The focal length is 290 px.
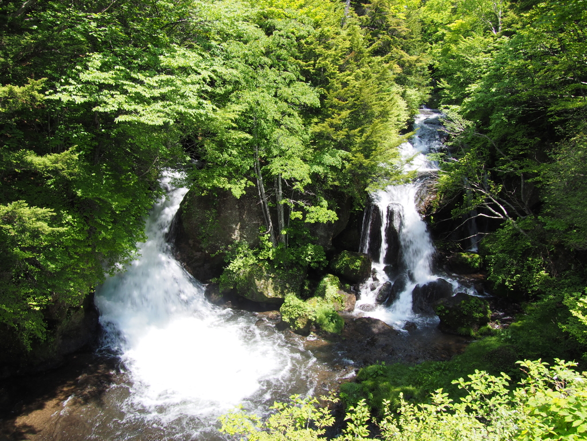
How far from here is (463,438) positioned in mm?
2850

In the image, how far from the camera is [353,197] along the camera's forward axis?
1485 centimetres

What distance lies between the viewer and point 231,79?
10.7 m

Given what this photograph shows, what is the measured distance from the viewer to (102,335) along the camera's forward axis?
9.57m

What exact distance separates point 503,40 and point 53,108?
18457 millimetres

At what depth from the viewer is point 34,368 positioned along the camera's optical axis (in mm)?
8156

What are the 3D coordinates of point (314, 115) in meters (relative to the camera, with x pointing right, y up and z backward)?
(0.99, 4.96, -13.80)

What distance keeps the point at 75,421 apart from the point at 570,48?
16.9m

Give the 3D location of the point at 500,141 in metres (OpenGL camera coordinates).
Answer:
(9.59, 3.65, -13.55)

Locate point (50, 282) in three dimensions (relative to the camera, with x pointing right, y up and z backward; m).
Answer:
(-5.60, -1.43, -6.74)

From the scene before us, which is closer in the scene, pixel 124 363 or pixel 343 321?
pixel 124 363

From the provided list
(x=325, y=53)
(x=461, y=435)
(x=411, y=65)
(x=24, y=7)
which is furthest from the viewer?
(x=411, y=65)

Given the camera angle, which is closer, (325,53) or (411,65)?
(325,53)

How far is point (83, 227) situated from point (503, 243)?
13445 mm

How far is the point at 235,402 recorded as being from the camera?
24.8 ft

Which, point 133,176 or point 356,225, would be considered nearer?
point 133,176

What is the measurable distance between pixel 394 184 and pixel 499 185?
397cm

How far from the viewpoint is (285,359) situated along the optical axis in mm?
9352

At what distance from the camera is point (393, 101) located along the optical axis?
13.5 meters

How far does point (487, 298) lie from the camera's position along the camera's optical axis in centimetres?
1209

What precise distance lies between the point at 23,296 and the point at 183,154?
5470mm

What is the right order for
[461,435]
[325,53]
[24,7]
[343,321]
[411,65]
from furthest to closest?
[411,65], [325,53], [343,321], [24,7], [461,435]

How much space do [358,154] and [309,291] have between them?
20.7 ft
